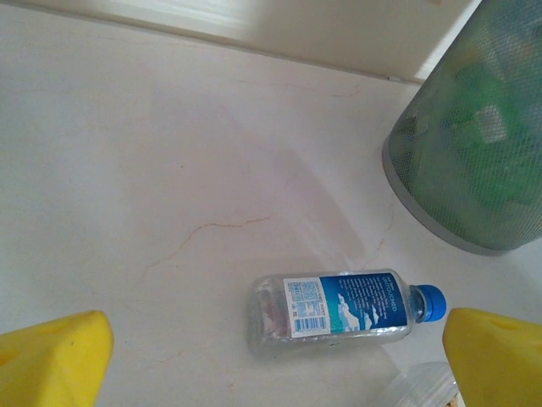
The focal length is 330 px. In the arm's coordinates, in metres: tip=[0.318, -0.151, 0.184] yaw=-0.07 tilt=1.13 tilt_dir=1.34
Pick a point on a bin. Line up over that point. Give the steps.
Bin: pixel (475, 144)
Spot straight below the gripper: (197, 403)
Offset right in the image: about 0.210 m
Offset up in the image: about 0.196 m
Image right, in the arm's axes = (cos(yaw), sin(yaw)) = (cos(-0.07), sin(-0.07)) = (0.998, -0.070)
Image up, in the arm's axes = (-sin(yaw), cos(yaw)) = (0.070, 0.998)
Move = offset right * image right + offset up * image up = 0.210 * (0.998, -0.070) + 0.196 * (0.070, 0.998) = (0.223, 0.181) m
New position = tip + move = (0.318, -0.151) + (0.223, 0.181) = (0.541, 0.030) m
Distance to move = sqrt(0.223^2 + 0.181^2) = 0.287 m
Lined up before moving (within 0.02 m)? 0.287 >= 0.02, so no
